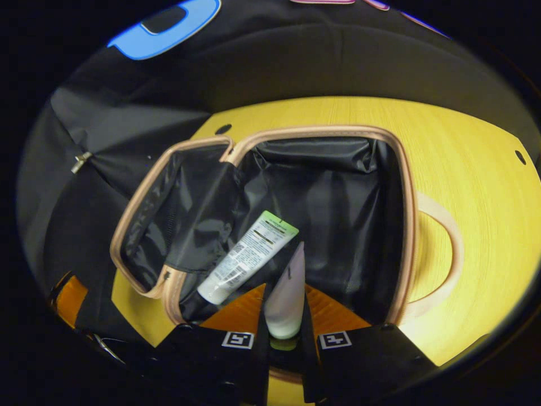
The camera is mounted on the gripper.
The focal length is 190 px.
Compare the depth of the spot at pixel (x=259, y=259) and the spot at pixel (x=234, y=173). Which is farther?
spot at pixel (x=234, y=173)
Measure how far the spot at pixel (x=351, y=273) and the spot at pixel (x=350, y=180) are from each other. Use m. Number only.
0.141
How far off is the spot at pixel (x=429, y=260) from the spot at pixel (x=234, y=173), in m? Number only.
0.294
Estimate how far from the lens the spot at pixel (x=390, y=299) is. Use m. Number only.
0.101
